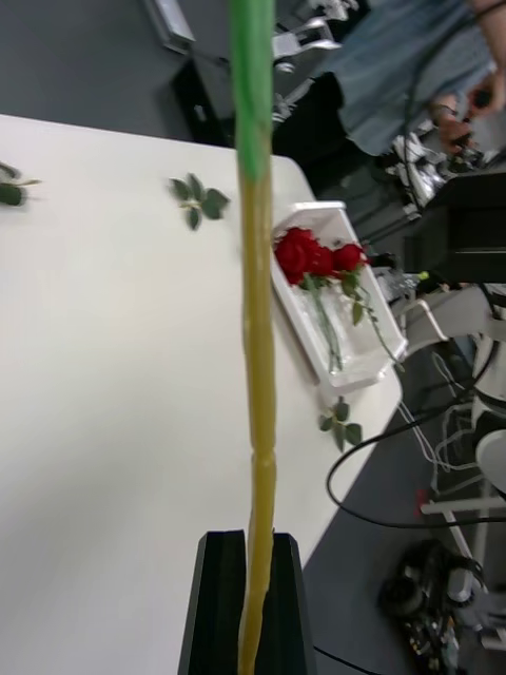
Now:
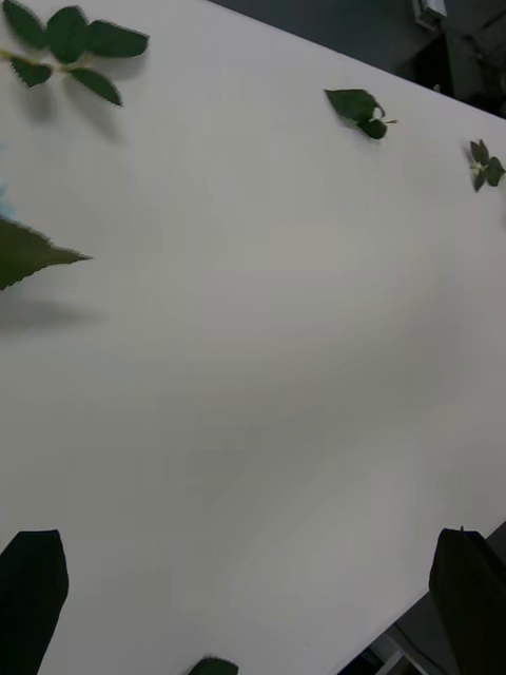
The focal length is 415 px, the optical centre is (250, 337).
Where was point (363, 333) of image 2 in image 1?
[30, 465]
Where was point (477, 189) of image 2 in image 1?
[193, 227]
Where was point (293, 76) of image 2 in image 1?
out of view
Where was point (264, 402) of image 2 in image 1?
out of view
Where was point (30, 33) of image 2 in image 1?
out of view
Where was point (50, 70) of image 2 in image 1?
out of view
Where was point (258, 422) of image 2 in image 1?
out of view
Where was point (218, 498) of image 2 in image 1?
out of view
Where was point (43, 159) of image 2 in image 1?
out of view
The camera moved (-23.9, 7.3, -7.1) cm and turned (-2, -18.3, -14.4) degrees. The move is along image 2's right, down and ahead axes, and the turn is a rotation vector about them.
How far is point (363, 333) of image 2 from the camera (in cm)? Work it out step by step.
Match in image 1: (30, 465)
Lens distortion: small
With the camera's turn undone = (30, 465) rotated by (2, 18.3, 14.4) degrees = (160, 400)
Parallax in x = 160 - 363 = -203 px
Pixels from centre = 160 - 250 = -90 px
Depth = (focal length * move right - pixels from centre * move ahead) / parallax = (415 * (-23.9) - (-90) * (-7.1)) / (-203) = (-9918.5 - 639) / (-203) = -10557.5 / (-203) = 52.0 cm
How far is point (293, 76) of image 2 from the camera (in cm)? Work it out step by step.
Match in image 1: out of view, so can't triangulate
Depth by eye: about 51.0 cm
